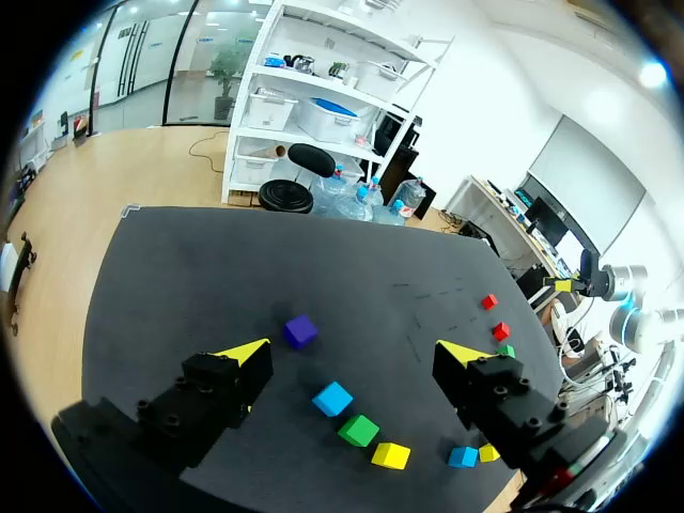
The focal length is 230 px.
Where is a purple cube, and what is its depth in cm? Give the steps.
Pixel: (300, 330)
Opposite edges: (292, 320), (308, 343)
Apparent span = sqrt((308 - 292)^2 + (343 - 320)^2) = 28 px
True span ≈ 3.4 cm
Distance from the camera = focal length * true span / apparent span = 230 * 3.4 / 28 = 27.9 cm
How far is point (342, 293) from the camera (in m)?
0.363
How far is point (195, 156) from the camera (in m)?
1.685
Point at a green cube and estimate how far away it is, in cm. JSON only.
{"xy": [359, 430], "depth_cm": 19.7}
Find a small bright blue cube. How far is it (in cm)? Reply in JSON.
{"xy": [333, 400], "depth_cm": 21.2}
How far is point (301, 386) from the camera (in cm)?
23.7
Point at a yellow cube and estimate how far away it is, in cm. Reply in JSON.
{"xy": [388, 451], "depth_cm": 18.7}
